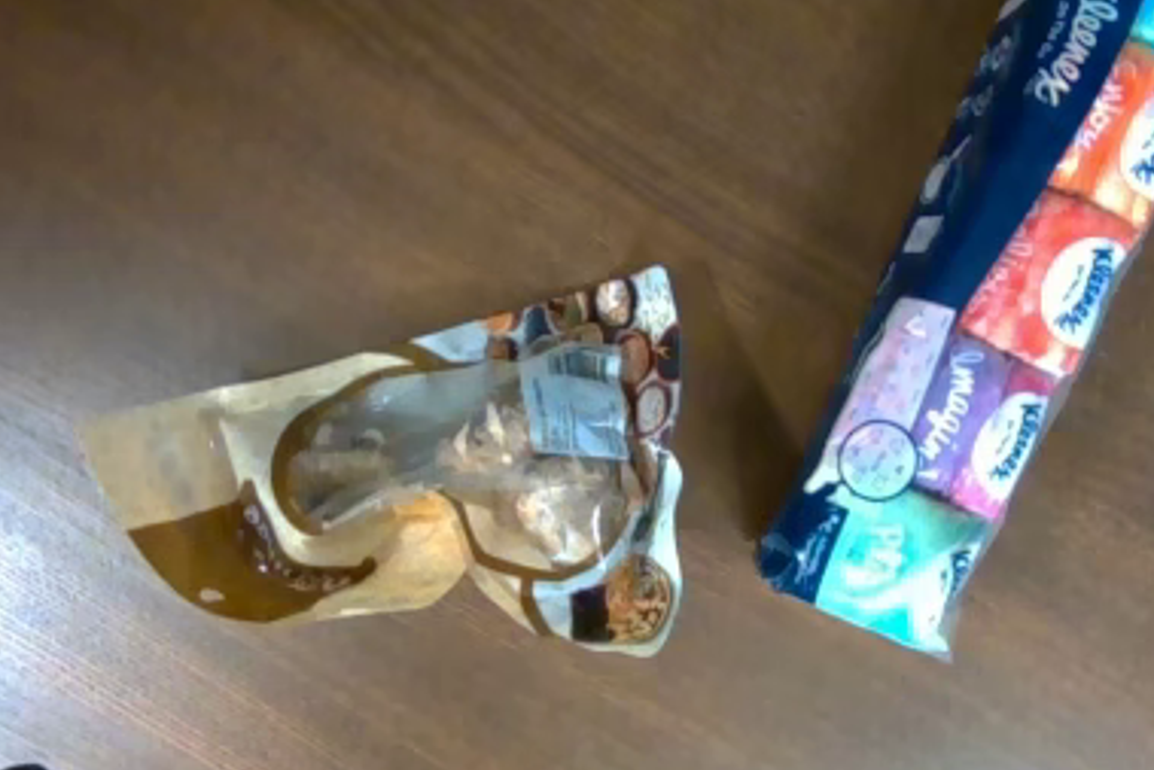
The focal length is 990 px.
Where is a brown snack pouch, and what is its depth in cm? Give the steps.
Location: (452, 455)
Edges: (175, 589), (672, 455)
Apparent span = √((672 - 175)² + (589 - 455)²) = 515 px
Real span ≈ 17.7 cm
Depth = focal length × real span / apparent span = 990 × 17.7 / 515 = 34.0 cm
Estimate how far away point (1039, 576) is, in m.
0.397
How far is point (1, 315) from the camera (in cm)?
38.6
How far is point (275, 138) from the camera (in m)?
0.376
